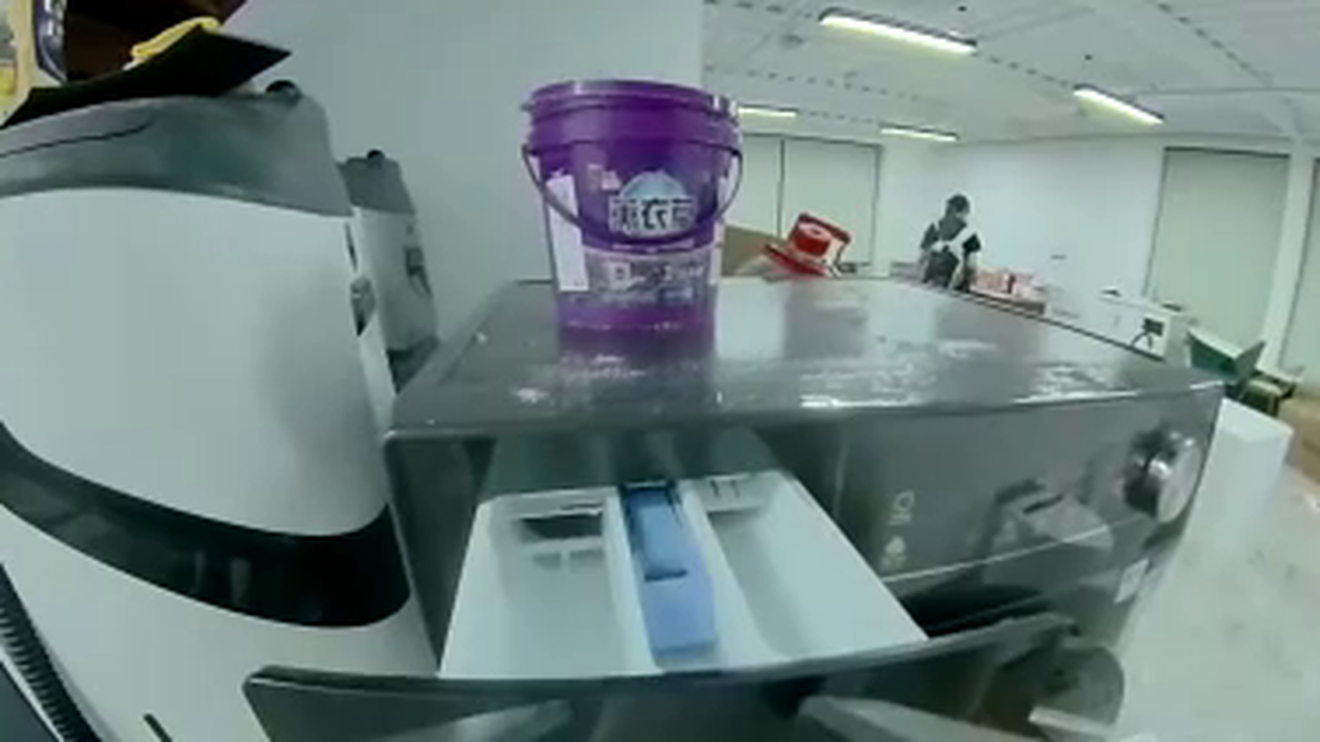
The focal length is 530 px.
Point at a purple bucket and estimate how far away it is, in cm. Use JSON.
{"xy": [635, 162], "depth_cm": 34.3}
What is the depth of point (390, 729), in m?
0.10
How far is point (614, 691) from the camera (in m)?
0.10
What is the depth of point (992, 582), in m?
0.30
